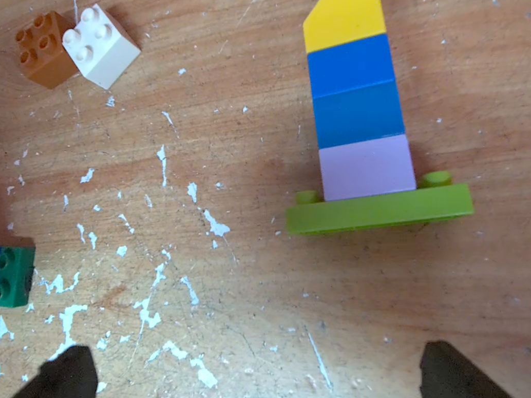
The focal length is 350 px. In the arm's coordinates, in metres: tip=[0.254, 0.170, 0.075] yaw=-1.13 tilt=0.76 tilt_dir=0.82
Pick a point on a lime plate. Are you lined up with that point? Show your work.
Lime plate: pixel (381, 212)
Where the gripper would land if lowered vertically: (306, 319)
Error right in the picture ~ 0.034 m
Error up in the picture ~ 0.040 m
Picture right, in the arm's axes = (cos(yaw), sin(yaw)) = (cos(-1.13), sin(-1.13)) = (0.427, -0.904)
Picture up, in the arm's axes = (-sin(yaw), cos(yaw)) = (0.904, 0.427)
Move = error right * picture right + error up * picture up = 0.034 * (0.427, -0.904) + 0.040 * (0.904, 0.427) = (0.051, -0.014) m
Goal = tip + move = (0.254, 0.170) + (0.051, -0.014) = (0.305, 0.156) m
Length of the move = sqrt(0.051**2 + (-0.014)**2) = 0.053 m
Lined up (within 0.02 m)? 0.053 >= 0.02, so no
